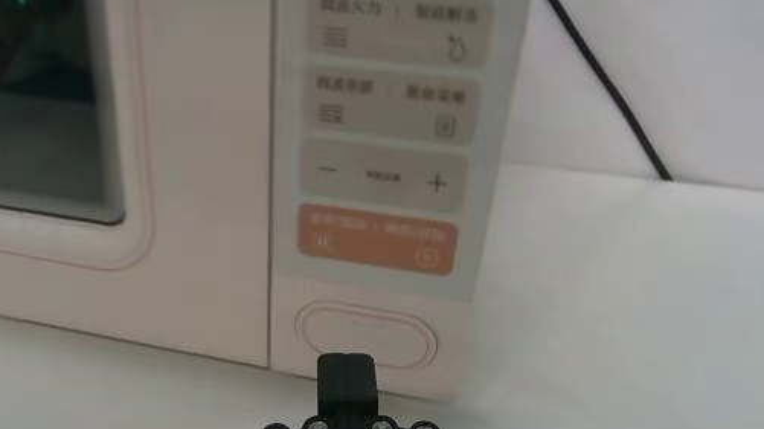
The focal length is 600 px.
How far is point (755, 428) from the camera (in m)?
0.264
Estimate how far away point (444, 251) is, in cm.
22.1
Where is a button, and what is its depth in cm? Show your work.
Location: (401, 342)
Opposite edges: (296, 321), (436, 349)
Apparent size = √((436 - 296)² + (349 - 321)²) = 143 px
Physical size ≈ 5.8 cm
Depth = focal length · physical size / apparent size = 600 · 5.8 / 143 = 24.3 cm
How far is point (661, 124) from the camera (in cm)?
47.6
